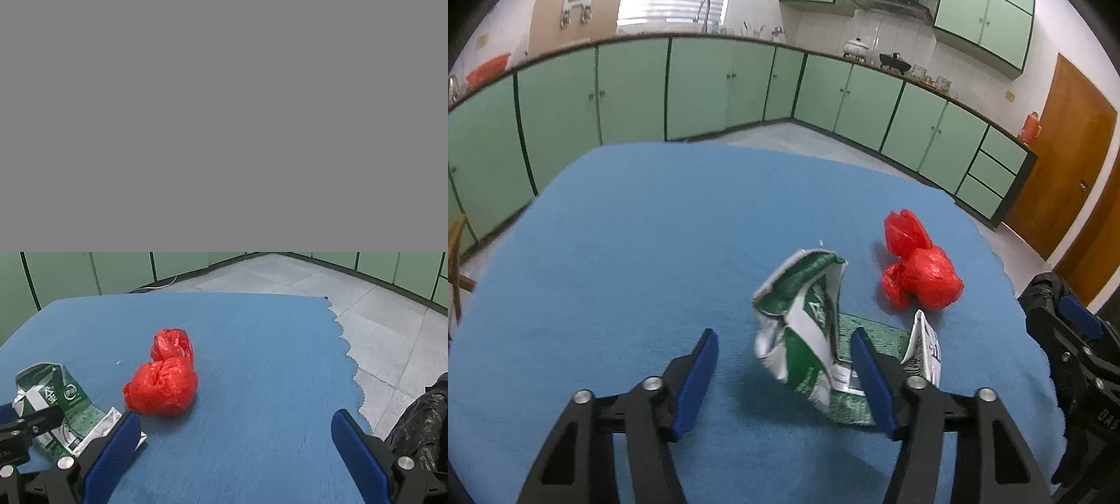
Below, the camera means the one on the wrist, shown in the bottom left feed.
The width of the red bag at pixel (163, 385) is 0.05 m.
